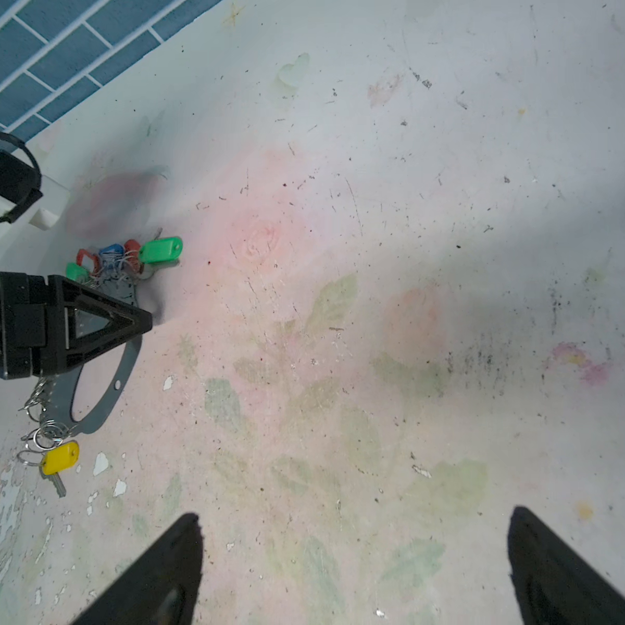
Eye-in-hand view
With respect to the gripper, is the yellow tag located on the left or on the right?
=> Left
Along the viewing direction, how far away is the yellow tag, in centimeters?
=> 34.7cm
